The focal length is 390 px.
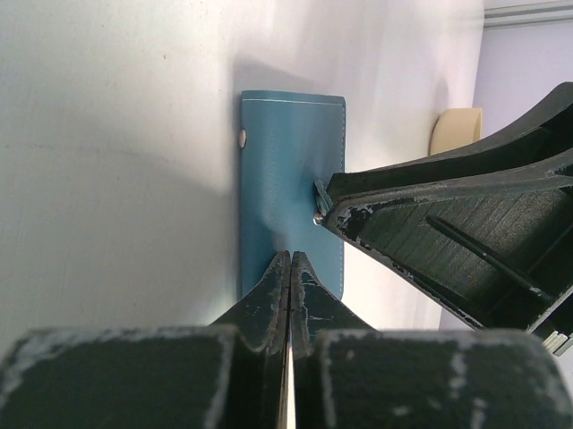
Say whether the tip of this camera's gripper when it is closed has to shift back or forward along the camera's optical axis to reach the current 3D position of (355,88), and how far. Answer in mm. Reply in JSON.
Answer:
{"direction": "forward", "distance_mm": 73}

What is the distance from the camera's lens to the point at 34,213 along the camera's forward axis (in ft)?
0.265

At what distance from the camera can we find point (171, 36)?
0.346 ft

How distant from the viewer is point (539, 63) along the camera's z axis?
0.738 metres

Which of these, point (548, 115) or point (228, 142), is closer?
point (228, 142)

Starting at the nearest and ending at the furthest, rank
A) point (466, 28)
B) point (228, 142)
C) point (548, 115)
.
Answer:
1. point (228, 142)
2. point (548, 115)
3. point (466, 28)

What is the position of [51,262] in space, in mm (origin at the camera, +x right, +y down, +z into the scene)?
(-52, 11, 85)

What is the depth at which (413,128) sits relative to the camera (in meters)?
0.351

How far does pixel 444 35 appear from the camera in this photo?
428mm

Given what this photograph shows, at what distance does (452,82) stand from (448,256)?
444 mm

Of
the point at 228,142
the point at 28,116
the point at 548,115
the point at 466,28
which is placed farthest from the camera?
the point at 466,28

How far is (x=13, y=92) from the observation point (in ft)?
0.246

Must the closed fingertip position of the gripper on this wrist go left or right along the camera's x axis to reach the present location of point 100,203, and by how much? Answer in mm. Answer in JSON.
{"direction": "left", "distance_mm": 47}

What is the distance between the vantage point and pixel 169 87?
10.7 cm

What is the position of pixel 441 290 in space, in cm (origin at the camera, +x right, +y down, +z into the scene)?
(5.9, 2.9, 14.4)

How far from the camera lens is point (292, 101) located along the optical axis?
0.139 meters

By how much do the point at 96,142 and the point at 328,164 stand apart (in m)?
0.096

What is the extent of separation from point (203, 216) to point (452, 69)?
48.1 cm

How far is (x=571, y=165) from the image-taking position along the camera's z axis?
0.123 metres

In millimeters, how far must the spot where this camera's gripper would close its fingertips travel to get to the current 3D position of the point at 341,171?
51

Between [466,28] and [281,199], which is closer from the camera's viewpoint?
[281,199]

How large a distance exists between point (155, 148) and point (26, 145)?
0.107 ft

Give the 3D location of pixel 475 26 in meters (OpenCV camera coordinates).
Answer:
(0.329, -0.327, 0.656)

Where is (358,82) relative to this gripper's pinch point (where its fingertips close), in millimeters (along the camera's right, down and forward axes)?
(41, -96, 75)

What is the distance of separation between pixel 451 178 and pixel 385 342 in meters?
0.140

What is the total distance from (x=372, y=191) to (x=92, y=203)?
9.4 centimetres

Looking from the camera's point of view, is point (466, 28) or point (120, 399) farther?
point (466, 28)
